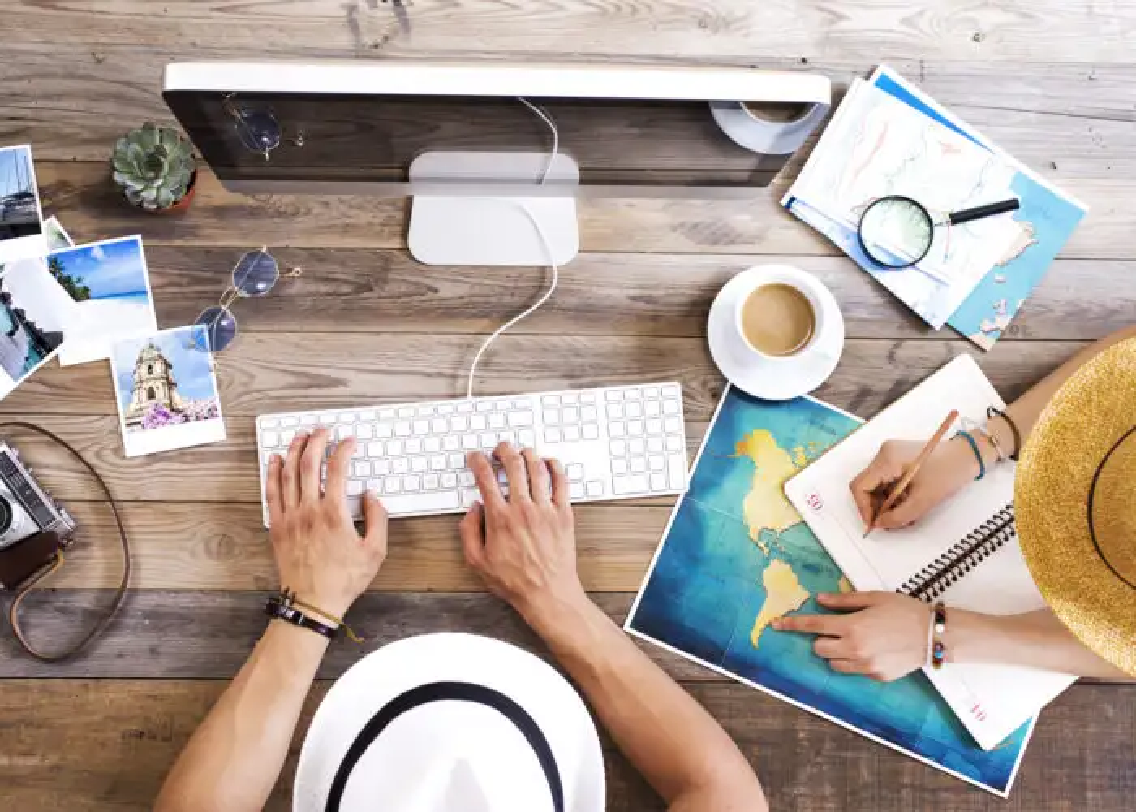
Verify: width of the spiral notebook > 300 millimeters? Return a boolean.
false
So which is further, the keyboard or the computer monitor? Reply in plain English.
Given the keyboard and the computer monitor, the farther one from the lens is the keyboard.
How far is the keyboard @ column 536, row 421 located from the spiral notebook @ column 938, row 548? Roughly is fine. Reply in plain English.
The distance from the keyboard @ column 536, row 421 to the spiral notebook @ column 938, row 548 is 429 millimeters.
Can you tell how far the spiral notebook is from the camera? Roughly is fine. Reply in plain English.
The range from the camera to the spiral notebook is 1173 millimeters.
